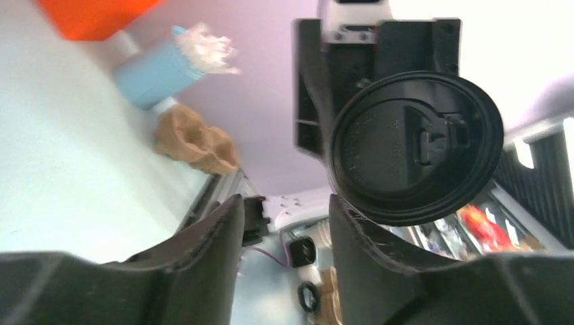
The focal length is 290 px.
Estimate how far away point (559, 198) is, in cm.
316.5
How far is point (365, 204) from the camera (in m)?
0.172
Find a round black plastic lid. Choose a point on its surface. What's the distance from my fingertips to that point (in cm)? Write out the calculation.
Where the fingertips would meet: at (285, 198), depth ≈ 14.9 cm
Round black plastic lid: at (415, 149), depth ≈ 16.4 cm
Ahead = object depth − fingertip depth = 16.4 − 14.9 = 1.5 cm
Right of the fingertips ≈ 7.3 cm
Down from the fingertips ≈ -2.6 cm
Distance = √(ahead² + right² + down²) = √(1.5² + 7.3² + (-2.6)²) = 7.9 cm
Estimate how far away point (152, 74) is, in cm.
55.8
